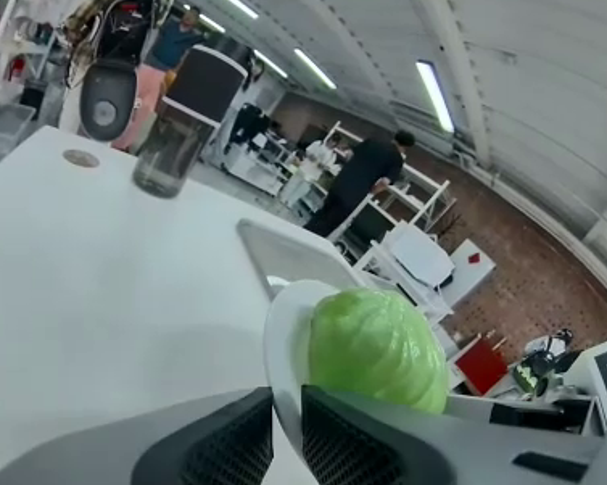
Measured from the camera, the closer of the spot at pixel <432, 224> and the spot at pixel <132, 234> is the spot at pixel <132, 234>.
The distance from the camera to the spot at pixel <417, 216> is 3.44 m.
From where the picture was taken, the spot at pixel <185, 66> is about 0.27 m away.
The actual distance between the spot at pixel <132, 234> and the spot at pixel <390, 50> is close to 4.05 m.
From where the picture was taken, the spot at pixel <390, 50> is about 2.90 m away.
The spot at pixel <491, 344> appears at a camera distance of 2.79 m.
The spot at pixel <152, 110> lies at roughly 1.67 m from the camera.
